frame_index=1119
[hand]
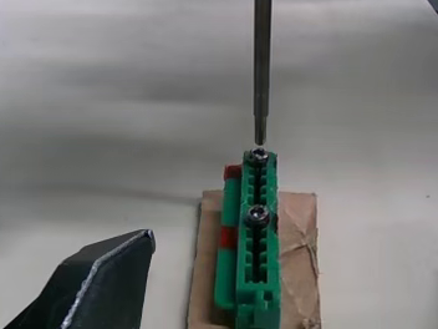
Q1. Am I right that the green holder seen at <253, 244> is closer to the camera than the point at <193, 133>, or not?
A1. Yes

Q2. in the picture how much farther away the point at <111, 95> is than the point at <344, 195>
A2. Approximately 0.054 meters

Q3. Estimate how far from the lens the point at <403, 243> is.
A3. Approximately 0.118 meters

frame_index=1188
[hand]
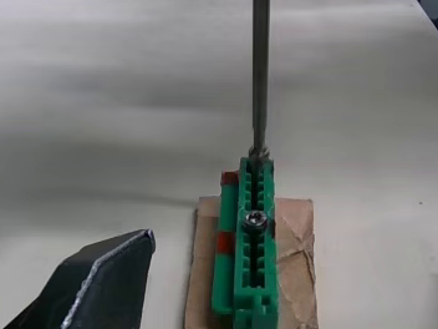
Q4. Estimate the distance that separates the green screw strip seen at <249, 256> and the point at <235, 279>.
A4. Approximately 0.008 meters

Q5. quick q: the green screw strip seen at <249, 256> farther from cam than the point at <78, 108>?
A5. No

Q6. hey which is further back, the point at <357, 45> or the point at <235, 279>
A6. The point at <357, 45>

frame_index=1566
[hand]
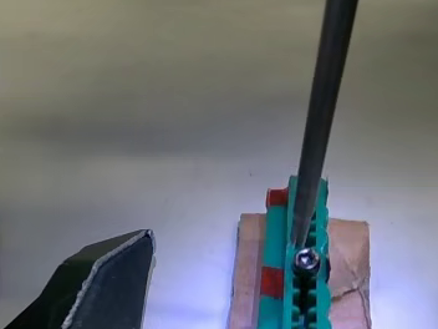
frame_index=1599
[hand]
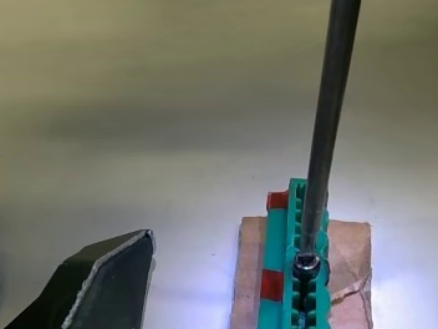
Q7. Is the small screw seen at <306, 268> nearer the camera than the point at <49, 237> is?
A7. Yes

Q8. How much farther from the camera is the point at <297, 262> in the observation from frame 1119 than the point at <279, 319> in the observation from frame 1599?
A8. 0.024 meters

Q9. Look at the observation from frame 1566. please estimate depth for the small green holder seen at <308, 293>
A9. Approximately 0.085 meters

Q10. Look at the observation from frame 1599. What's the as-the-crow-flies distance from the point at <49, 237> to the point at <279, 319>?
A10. Approximately 0.069 meters

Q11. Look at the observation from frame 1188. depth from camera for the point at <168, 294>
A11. Approximately 0.113 meters

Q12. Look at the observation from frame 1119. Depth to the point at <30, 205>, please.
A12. Approximately 0.140 meters

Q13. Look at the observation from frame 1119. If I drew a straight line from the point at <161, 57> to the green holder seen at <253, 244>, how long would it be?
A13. Approximately 0.130 meters

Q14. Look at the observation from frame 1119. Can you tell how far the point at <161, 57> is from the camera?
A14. Approximately 0.213 meters

